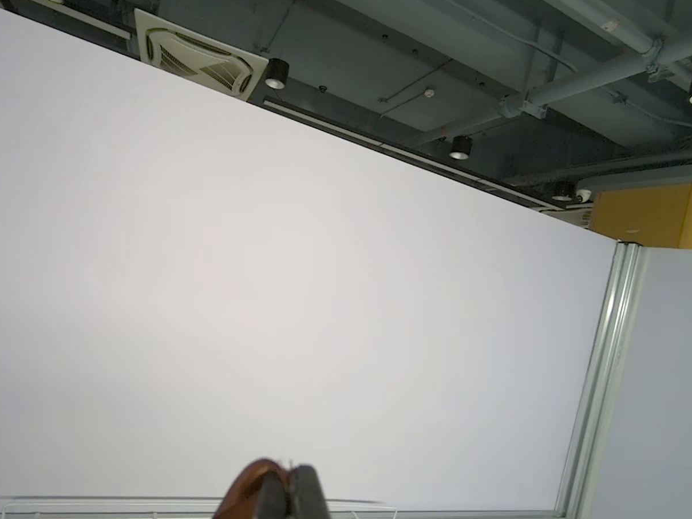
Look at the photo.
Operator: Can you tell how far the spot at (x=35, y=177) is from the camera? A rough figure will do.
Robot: I'd say 414 millimeters.
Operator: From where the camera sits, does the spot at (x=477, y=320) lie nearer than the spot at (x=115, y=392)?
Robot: no
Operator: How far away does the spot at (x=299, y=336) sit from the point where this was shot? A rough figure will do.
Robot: It's roughly 592 millimeters from the lens.
